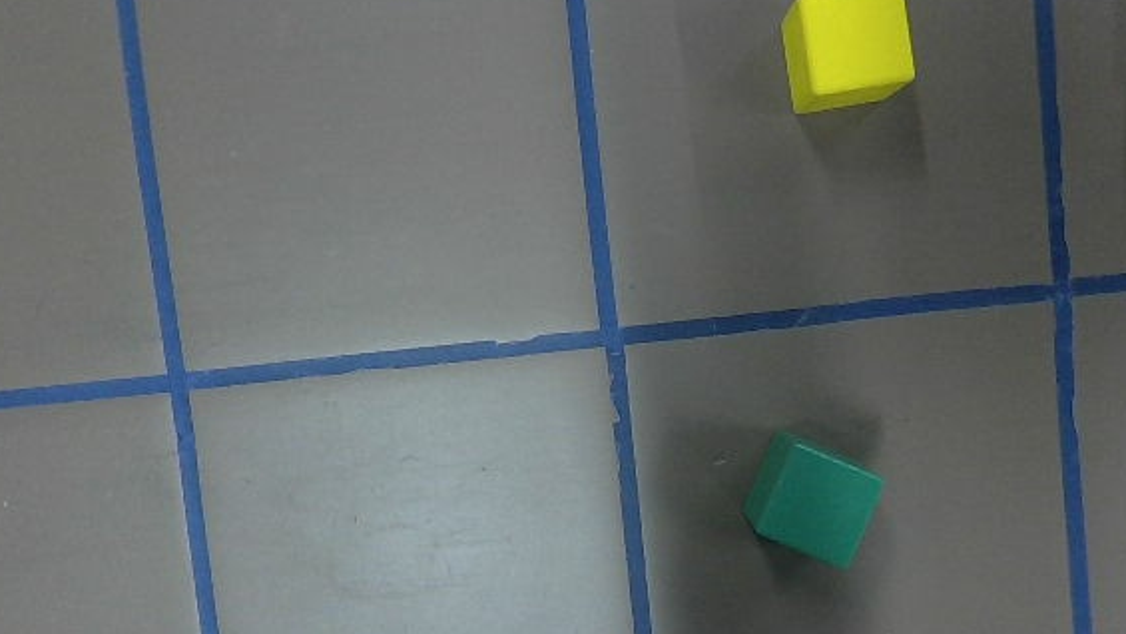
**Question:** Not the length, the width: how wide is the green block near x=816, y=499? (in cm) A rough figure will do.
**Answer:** ~6 centimeters

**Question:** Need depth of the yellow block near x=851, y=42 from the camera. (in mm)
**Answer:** ~445 millimeters

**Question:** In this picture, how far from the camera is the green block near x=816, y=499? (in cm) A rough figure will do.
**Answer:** ~46 centimeters

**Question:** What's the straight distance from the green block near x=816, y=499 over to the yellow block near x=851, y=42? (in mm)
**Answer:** ~223 millimeters

